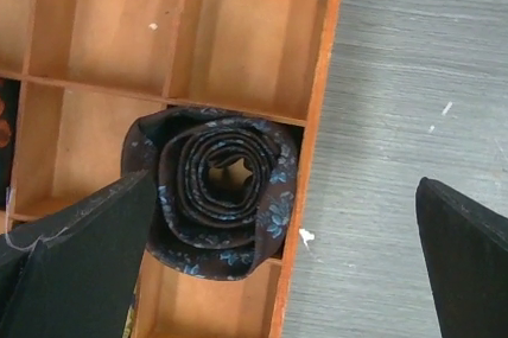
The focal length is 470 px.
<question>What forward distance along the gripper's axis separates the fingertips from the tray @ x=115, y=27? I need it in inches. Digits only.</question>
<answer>6.5</answer>
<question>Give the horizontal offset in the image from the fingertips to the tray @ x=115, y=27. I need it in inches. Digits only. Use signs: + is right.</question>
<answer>-4.5</answer>
